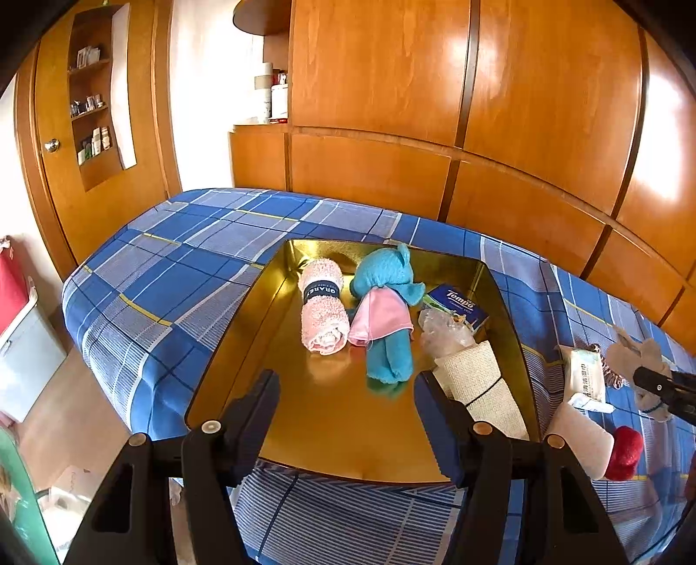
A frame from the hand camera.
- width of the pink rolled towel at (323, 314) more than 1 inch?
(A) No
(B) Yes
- B
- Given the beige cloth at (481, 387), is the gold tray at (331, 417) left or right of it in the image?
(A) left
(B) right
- A
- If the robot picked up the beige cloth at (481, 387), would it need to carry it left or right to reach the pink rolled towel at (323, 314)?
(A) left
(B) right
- A
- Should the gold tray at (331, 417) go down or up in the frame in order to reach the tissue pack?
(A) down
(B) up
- B
